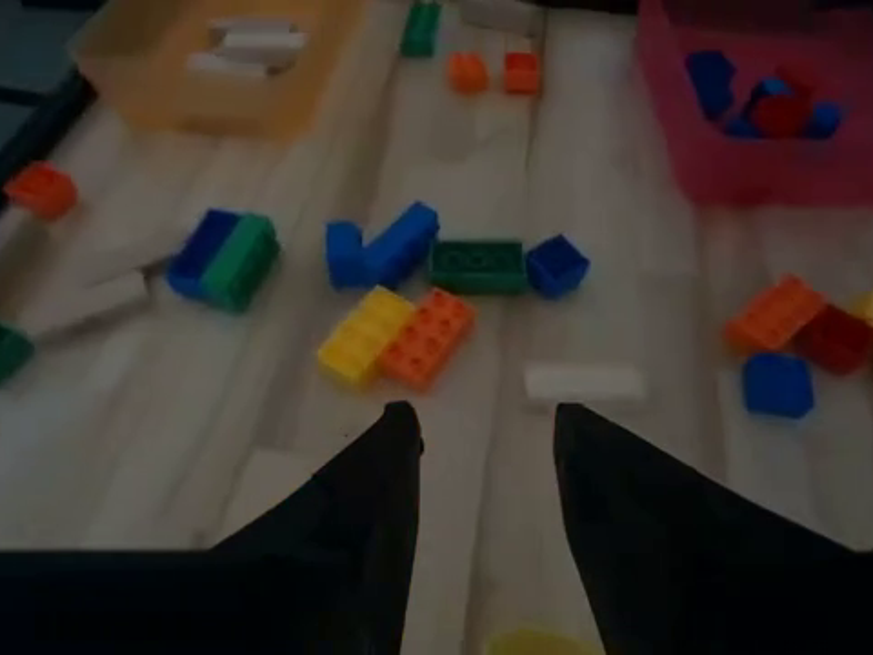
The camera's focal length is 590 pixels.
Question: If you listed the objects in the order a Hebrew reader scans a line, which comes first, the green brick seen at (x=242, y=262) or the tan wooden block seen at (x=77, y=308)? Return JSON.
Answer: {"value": "the green brick"}

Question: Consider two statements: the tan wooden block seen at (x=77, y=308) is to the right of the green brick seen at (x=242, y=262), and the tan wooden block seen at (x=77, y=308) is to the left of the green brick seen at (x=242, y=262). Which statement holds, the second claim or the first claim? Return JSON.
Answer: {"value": "the second claim"}

